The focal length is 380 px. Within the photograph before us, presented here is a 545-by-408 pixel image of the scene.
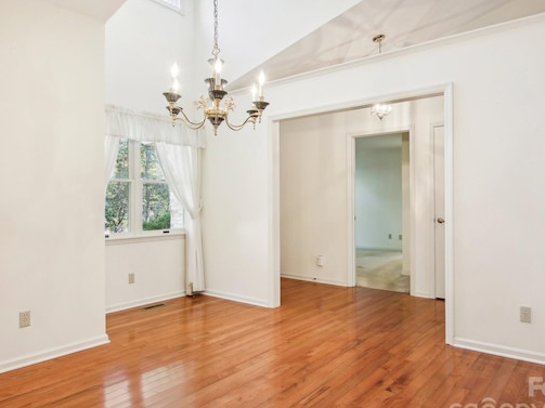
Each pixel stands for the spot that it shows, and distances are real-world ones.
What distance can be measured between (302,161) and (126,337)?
3.79 m

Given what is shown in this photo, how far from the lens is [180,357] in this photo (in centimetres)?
320

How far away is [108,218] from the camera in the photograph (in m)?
4.75

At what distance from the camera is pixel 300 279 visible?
6344 millimetres

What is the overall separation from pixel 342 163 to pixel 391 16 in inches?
87.3

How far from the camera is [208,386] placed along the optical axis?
266cm

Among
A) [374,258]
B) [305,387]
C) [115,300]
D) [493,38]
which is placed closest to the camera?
[305,387]

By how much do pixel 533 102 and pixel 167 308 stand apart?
170 inches

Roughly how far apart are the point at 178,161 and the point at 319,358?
3253 mm

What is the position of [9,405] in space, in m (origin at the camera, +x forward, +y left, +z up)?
(2.52, 1.68, -1.29)

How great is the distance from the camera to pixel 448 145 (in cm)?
332

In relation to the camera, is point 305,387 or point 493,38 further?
point 493,38

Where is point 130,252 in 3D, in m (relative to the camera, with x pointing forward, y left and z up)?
(4.84, 1.75, -0.61)

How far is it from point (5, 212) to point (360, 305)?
372 centimetres

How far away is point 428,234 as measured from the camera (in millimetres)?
4974

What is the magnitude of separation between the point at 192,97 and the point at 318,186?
2.32 meters

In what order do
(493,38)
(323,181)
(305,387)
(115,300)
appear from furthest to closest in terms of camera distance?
(323,181) > (115,300) > (493,38) > (305,387)

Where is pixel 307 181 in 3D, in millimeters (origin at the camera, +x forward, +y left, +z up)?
(6280, -580, 374)

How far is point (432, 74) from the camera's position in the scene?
342 cm

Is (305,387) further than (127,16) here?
No

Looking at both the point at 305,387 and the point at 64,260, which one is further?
the point at 64,260

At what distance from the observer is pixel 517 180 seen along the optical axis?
2995 millimetres

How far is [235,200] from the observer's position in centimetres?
506
